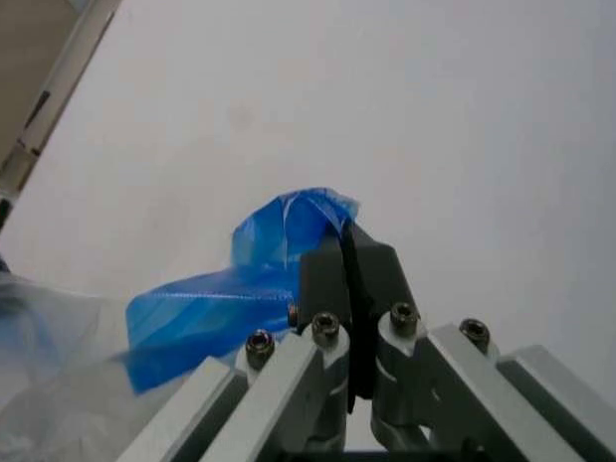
The surface at (x=393, y=219) and the surface at (x=225, y=244): which one is nearer to the camera?
[A] the surface at (x=393, y=219)
[B] the surface at (x=225, y=244)
Answer: A
Less than 80 cm between the lens and the surface at (x=388, y=59)?
[A] Yes
[B] No
Answer: A
How far does the surface at (x=346, y=32) lie from the point of view of this shot?
[A] 64 cm
[B] 35 cm
Answer: A
Measure the surface at (x=393, y=219) to the surface at (x=364, y=133), straight line.
[A] 13 cm
[B] 9 cm
Answer: A
